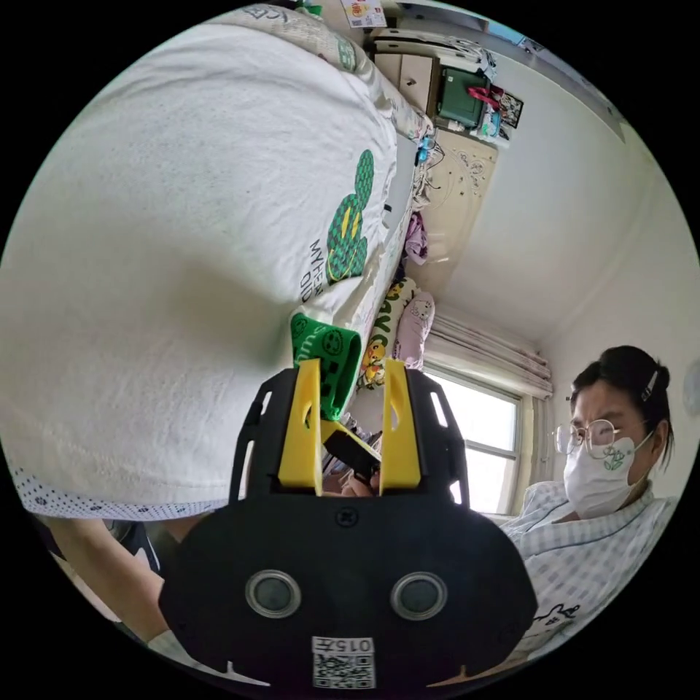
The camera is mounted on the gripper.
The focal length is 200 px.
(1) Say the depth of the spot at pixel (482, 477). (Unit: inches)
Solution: Roughly 62.8 in
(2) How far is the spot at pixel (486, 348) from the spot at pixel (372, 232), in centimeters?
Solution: Roughly 207.1 cm
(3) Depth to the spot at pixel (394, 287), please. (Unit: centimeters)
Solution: Roughly 152.2 cm
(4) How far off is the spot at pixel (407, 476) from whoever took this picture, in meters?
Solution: Roughly 0.061 m
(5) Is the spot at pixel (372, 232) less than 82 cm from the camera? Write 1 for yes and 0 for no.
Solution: 1
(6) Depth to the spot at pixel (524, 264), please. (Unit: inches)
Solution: Roughly 58.7 in
